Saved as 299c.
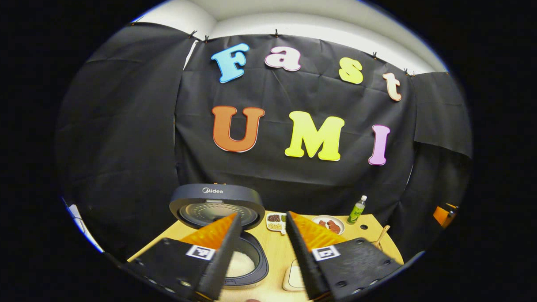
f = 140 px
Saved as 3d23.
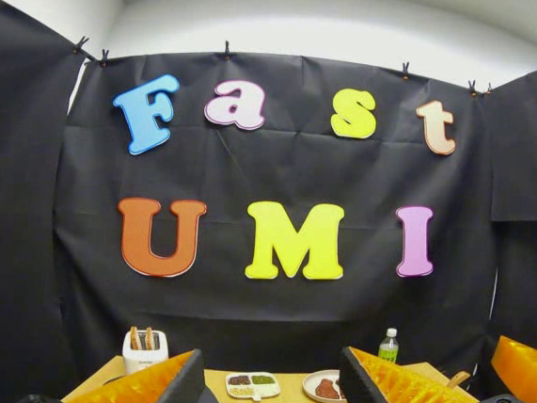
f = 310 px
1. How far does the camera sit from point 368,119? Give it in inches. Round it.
Roughly 42 inches from the viewpoint.
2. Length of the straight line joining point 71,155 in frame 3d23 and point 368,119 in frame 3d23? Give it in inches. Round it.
It's about 45 inches.
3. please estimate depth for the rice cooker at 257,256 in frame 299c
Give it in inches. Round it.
11 inches from the camera.
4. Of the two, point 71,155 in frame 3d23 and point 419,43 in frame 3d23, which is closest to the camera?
Point 71,155 in frame 3d23 is in front.
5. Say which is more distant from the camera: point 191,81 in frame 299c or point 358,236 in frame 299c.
Point 191,81 in frame 299c is more distant.
